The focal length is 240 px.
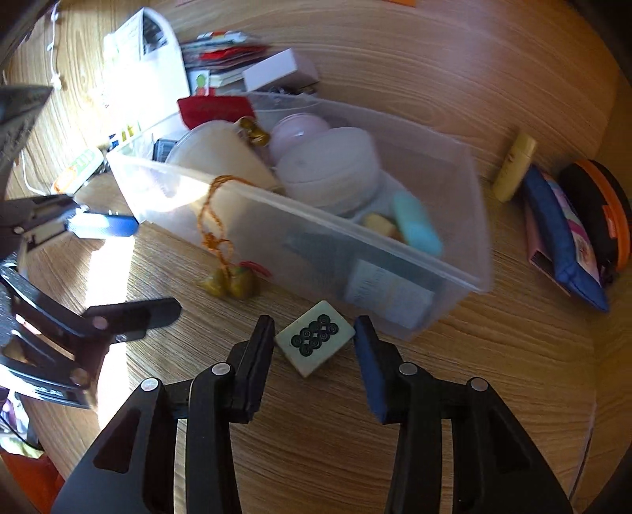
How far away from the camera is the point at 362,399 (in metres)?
0.114

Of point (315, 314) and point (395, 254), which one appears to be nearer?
point (395, 254)

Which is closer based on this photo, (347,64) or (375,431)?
(375,431)

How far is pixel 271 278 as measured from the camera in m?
0.149

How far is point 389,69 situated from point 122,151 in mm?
304

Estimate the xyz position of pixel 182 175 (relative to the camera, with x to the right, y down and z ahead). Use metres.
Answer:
(-0.067, -0.045, 0.107)

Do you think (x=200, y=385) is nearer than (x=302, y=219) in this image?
Yes

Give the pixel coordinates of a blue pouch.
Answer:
(561, 237)

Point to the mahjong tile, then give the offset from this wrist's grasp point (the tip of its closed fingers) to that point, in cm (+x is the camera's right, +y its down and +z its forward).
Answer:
(314,342), offset (0.0, 0.0, -2.1)

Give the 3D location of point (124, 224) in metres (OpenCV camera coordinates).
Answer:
(-0.136, -0.028, 0.136)

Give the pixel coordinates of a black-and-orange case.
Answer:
[600, 214]

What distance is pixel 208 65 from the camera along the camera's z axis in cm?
19.2

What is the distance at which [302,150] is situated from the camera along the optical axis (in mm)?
143

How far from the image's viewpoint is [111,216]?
12.5 centimetres

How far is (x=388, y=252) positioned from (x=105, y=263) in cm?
22.1

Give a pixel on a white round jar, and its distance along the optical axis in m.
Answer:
[332,170], 0.125 m

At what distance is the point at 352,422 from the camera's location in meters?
0.106

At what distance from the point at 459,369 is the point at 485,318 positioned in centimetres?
4.9

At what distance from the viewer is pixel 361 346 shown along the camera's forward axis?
0.326ft

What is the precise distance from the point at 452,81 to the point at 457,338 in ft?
0.955

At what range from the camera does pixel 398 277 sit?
0.311 ft
